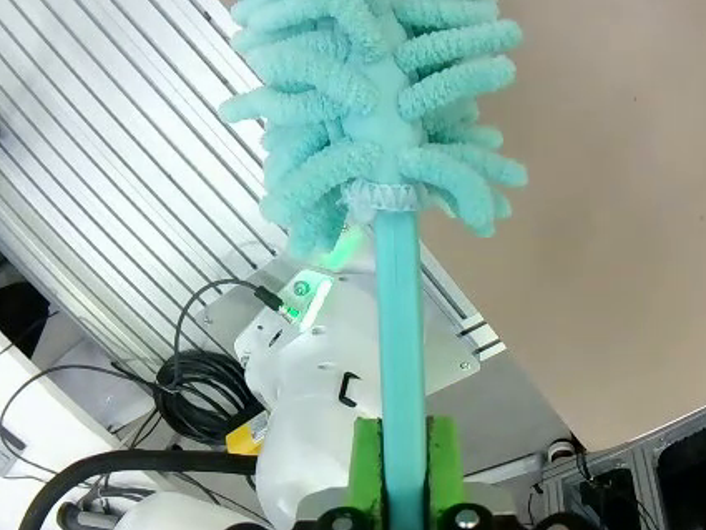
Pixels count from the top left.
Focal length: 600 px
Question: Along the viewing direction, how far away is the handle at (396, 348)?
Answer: Around 12 centimetres.

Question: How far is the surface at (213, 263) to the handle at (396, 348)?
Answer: Around 55 centimetres.

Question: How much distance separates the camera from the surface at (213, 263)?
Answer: Around 64 centimetres.

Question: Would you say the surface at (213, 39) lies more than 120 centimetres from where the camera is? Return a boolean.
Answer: False

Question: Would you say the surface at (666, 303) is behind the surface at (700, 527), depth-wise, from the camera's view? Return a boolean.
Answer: False

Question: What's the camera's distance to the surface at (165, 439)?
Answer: Around 78 centimetres.

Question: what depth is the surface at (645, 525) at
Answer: Around 125 centimetres.

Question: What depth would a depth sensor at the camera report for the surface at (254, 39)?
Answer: Around 12 centimetres.

